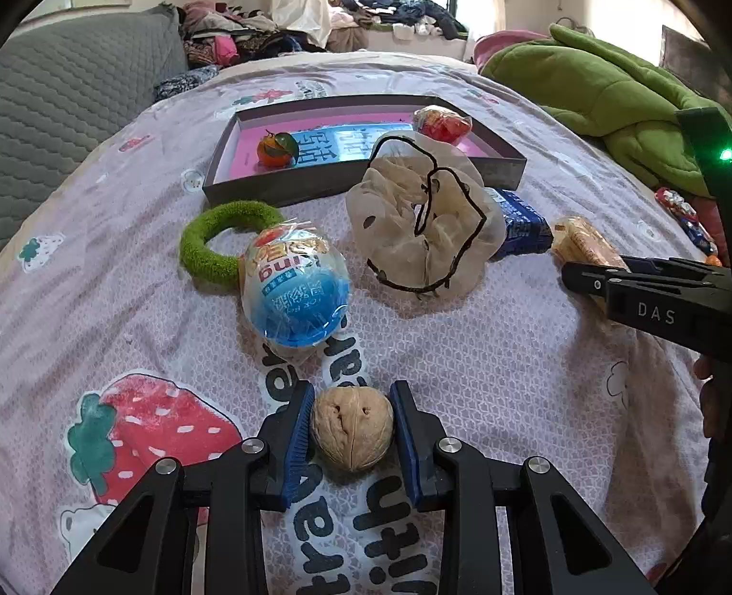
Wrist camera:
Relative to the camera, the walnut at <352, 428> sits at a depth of 9.2 centimetres.
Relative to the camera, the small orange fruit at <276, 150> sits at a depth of 24.4 centimetres.
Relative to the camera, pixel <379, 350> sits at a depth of 13.6 centimetres.
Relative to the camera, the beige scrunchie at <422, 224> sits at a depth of 16.3 centimetres.
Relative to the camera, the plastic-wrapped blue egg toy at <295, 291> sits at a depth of 11.6 centimetres.
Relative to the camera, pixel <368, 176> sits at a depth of 16.7 centimetres.
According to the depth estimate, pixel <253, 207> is 19.6 centimetres from the camera.
